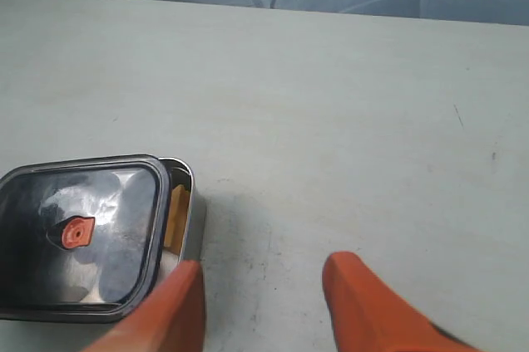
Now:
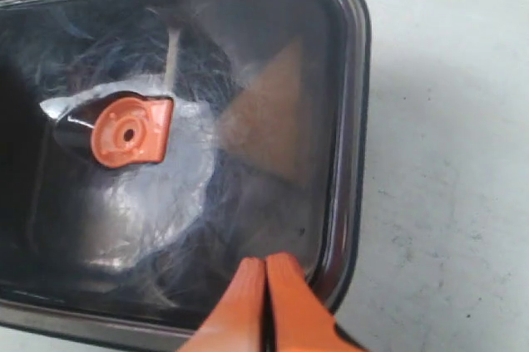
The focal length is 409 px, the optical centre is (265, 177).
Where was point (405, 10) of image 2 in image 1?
[252, 160]
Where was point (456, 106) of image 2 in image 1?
[271, 200]
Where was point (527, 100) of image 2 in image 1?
[298, 195]
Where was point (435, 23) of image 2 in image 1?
[264, 165]
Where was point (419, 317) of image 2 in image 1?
[255, 292]
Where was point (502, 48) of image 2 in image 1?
[289, 175]
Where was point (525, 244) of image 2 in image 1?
[297, 254]
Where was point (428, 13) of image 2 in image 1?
[261, 161]
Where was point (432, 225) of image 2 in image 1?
[261, 251]
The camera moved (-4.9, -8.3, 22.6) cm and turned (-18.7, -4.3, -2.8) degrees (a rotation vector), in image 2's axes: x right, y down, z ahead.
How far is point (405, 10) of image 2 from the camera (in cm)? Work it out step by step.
In image 1: (252, 160)
Lens distortion: small
With the camera's turn undone = (252, 160) rotated by (18.7, 4.3, 2.8) degrees = (288, 19)
Parallax in x = 288 - 405 = -117 px
Pixels from centre = 288 - 265 = 23 px
Depth = (focal length * move right - pixels from centre * move ahead) / parallax = (409 * (-4.9) - 23 * 22.6) / (-117) = (-2004.1 - 519.8) / (-117) = -2523.9 / (-117) = 21.6 cm
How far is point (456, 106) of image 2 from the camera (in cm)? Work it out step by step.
In image 1: (271, 200)
Lens distortion: small
With the camera's turn undone = (271, 200) rotated by (18.7, 4.3, 2.8) degrees = (305, 65)
Parallax in x = 305 - 456 = -151 px
Pixels from centre = 305 - 265 = 40 px
Depth = (focal length * move right - pixels from centre * move ahead) / parallax = (409 * (-4.9) - 40 * 22.6) / (-151) = (-2004.1 - 904) / (-151) = -2908.1 / (-151) = 19.3 cm
